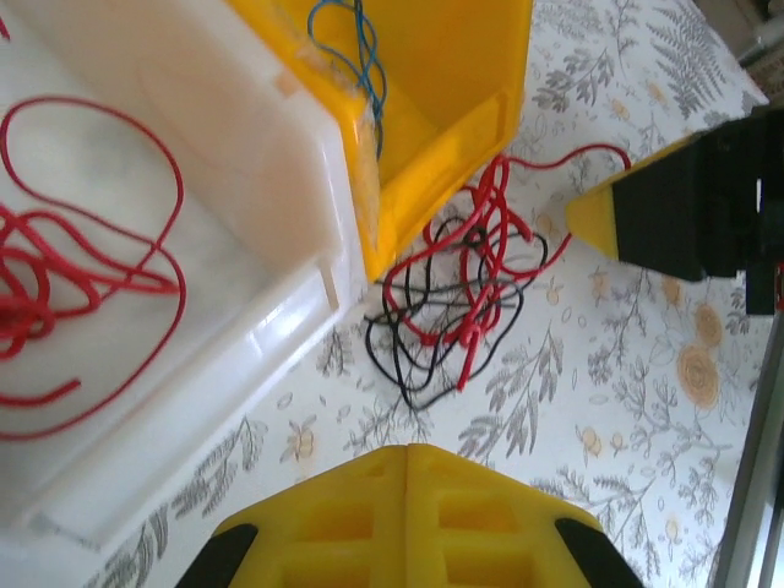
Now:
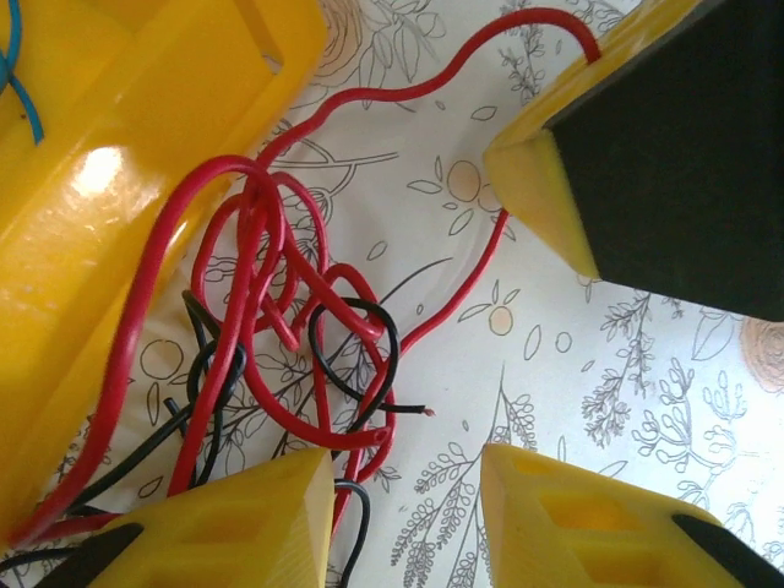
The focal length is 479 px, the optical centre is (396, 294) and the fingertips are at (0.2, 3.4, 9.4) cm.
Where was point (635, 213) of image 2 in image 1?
[635, 227]
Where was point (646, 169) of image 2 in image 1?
[642, 207]
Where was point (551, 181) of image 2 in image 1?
[602, 209]
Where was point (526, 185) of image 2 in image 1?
[591, 214]
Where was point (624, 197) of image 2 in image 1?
[631, 219]
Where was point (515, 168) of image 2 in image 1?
[587, 206]
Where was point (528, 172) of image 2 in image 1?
[591, 207]
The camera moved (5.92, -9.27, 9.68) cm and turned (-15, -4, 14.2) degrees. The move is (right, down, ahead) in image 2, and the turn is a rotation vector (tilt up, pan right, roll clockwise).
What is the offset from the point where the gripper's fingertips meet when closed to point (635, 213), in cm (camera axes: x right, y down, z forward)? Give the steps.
In image 1: (635, 227)
Lens distortion: small
With the camera's turn undone = (635, 227) rotated by (15, 4, -14.2) degrees = (660, 15)
Disparity in y = 15 - 213 = -198 px
Pixels from centre = 15 - 294 = -279 px
Depth = (focal length · move down - pixels from centre · move ahead) / disparity = (479 · (-9.27) - (-279) · 9.68) / (-198) = (-4440.33 - (-2700.72)) / (-198) = -1739.61 / (-198) = 8.8 cm
Right of the camera = (x - centre x) · depth / focal length = (635 - 396) · 8.8 / 479 = 4.4 cm
Down from the camera = (y - centre y) · depth / focal length = (213 - 294) · 8.8 / 479 = -1.5 cm
From the fingertips = (right, down, depth) - fingertips = (4.4, -1.5, 8.8) - (0.2, 3.4, 9.4) = (4.2, -4.9, -0.6) cm
Between the fingers? no
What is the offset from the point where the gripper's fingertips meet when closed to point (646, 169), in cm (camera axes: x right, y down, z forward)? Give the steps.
In image 1: (642, 207)
Lens distortion: small
With the camera's turn undone = (642, 207) rotated by (15, 4, -14.2) degrees = (665, -12)
Disparity in y = -12 - 169 = -181 px
Pixels from centre = -12 - 294 = -306 px
Depth = (focal length · move down - pixels from centre · move ahead) / disparity = (479 · (-9.27) - (-306) · 9.68) / (-181) = (-4440.33 - (-2962.08)) / (-181) = -1478.25 / (-181) = 8.2 cm
Right of the camera = (x - centre x) · depth / focal length = (646 - 396) · 8.2 / 479 = 4.3 cm
Down from the camera = (y - centre y) · depth / focal length = (169 - 294) · 8.2 / 479 = -2.1 cm
From the fingertips = (right, down, depth) - fingertips = (4.3, -2.1, 8.2) - (0.2, 3.4, 9.4) = (4.1, -5.5, -1.2) cm
Between the fingers? no
